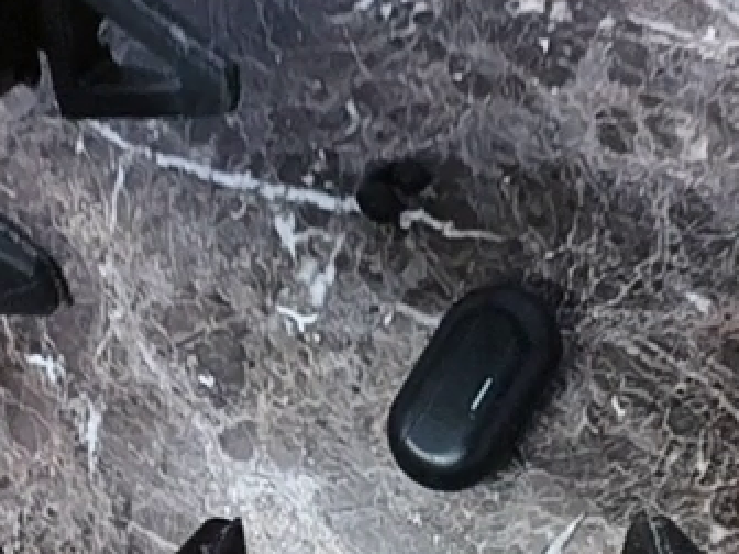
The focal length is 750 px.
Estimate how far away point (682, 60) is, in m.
0.26
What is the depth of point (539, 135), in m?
0.27
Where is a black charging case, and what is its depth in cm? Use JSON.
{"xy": [460, 414], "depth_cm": 21.1}
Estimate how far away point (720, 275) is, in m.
0.22
